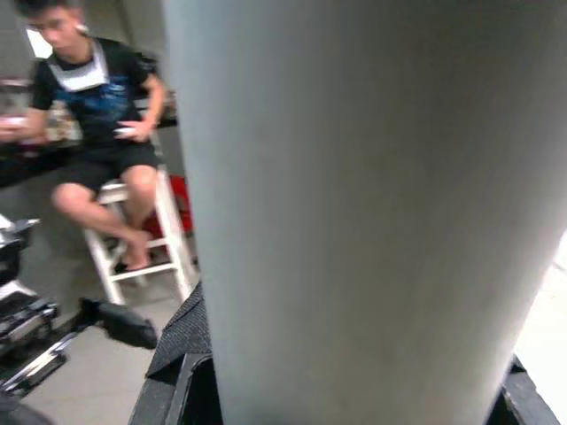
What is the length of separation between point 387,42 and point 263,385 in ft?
0.18

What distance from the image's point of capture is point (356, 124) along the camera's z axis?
0.04 m

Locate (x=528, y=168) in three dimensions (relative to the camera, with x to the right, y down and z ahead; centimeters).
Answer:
(3.2, -0.5, 4.8)

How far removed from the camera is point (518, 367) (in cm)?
6.9

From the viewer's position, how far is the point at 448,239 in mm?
48

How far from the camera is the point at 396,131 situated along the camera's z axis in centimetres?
4.4

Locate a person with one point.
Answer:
(98, 133)

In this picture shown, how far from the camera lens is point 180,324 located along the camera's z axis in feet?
0.25

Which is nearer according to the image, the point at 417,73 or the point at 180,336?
the point at 417,73

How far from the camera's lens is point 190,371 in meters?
0.07

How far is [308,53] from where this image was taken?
0.04 metres

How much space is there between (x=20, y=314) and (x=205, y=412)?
0.24 meters

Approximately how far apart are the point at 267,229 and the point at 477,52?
3.4cm

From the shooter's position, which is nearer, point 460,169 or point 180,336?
point 460,169

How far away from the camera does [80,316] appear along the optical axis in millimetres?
281

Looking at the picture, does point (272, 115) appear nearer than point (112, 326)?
Yes

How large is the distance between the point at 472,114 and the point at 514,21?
0.01 metres

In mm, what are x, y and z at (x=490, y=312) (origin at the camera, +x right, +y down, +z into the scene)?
(31, 16, 54)
